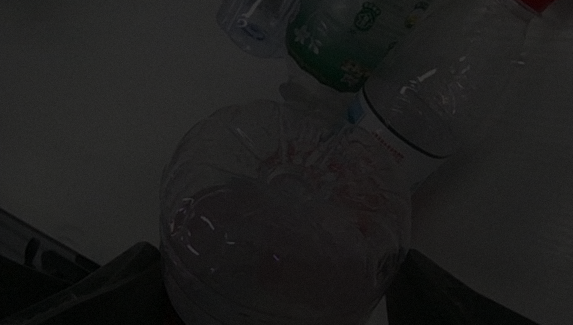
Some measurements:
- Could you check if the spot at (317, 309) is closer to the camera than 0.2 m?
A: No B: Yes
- B
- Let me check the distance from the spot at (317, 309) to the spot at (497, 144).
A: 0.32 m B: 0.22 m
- B
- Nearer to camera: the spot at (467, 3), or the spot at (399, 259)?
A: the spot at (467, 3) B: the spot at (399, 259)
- B
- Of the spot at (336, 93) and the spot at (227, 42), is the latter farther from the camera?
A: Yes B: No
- A
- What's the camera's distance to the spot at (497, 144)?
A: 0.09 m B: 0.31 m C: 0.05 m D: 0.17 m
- B
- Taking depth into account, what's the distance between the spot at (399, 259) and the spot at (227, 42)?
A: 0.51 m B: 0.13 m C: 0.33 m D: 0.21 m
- C
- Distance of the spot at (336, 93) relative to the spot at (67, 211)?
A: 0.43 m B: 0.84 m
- A
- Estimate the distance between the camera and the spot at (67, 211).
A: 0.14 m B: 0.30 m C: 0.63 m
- C
